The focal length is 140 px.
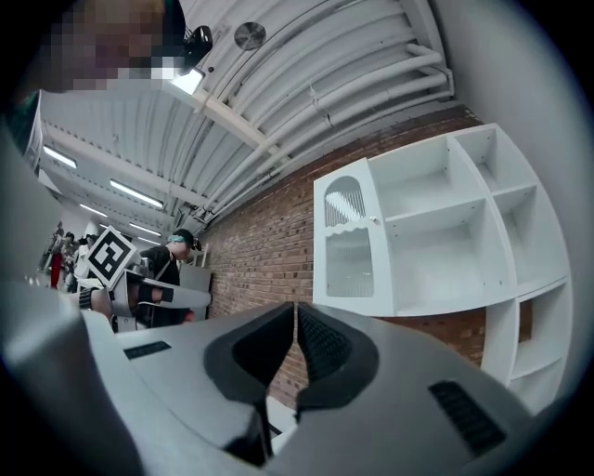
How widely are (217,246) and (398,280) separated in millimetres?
2545

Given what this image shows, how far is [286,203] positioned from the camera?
136.5 centimetres

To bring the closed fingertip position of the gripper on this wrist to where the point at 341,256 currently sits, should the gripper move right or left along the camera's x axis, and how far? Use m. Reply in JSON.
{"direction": "right", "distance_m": 0.172}

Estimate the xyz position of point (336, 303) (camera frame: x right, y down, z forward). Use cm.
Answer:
(13.8, 24.6, 46.6)

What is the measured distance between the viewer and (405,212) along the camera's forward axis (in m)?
0.599

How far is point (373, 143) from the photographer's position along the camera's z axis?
0.909 metres

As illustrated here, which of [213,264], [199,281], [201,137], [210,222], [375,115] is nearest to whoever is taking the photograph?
[375,115]

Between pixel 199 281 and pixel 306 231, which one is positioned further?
pixel 199 281

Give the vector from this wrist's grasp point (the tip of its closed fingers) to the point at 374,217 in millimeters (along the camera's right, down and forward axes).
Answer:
(278, -117, 354)

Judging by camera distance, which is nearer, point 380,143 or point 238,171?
point 380,143

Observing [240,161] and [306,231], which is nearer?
[306,231]

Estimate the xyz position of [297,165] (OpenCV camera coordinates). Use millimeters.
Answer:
(-7, -741, 1391)

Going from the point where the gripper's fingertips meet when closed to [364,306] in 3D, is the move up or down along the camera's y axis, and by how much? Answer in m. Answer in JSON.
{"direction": "down", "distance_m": 0.178}

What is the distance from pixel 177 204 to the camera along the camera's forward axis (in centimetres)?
273.6

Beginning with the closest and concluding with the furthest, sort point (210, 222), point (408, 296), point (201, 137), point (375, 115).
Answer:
point (408, 296) < point (375, 115) < point (201, 137) < point (210, 222)

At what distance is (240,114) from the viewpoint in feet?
3.734

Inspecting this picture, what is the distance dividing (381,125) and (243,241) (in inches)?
73.71

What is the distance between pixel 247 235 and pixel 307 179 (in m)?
0.979

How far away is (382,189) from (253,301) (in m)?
1.370

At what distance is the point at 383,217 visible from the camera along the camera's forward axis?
0.458 m

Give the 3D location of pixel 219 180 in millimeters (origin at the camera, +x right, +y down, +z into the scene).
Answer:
(-1333, -920, 2111)

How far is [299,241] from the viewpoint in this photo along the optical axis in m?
1.098

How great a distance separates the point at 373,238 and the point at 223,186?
1.869 m

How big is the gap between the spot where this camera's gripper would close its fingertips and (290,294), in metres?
0.963

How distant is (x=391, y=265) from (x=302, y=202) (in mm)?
944

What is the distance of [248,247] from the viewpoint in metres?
1.569

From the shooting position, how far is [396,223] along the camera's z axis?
457 millimetres
